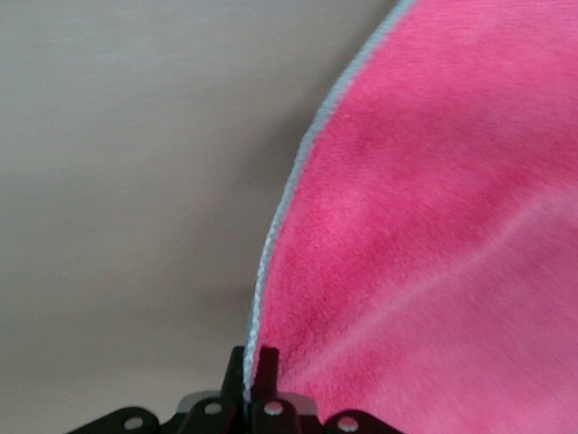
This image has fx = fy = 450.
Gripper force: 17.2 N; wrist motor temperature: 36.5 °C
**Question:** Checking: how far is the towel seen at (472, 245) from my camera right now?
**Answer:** 205 mm

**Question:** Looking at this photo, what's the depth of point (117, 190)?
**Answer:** 214 mm

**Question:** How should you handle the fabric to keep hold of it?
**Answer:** Pinch its edge firmly and lift slowly.

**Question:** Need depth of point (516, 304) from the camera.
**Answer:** 217 mm

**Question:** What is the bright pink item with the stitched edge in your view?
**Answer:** It looks like a soft, fuzzy cloth, such as a towel.

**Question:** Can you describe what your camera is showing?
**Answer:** A black gripper is at the blue-grey stitched edge of a fuzzy pink cloth, with a plain greyish-beige surface to the left.

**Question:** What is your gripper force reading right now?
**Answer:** 17.2 N

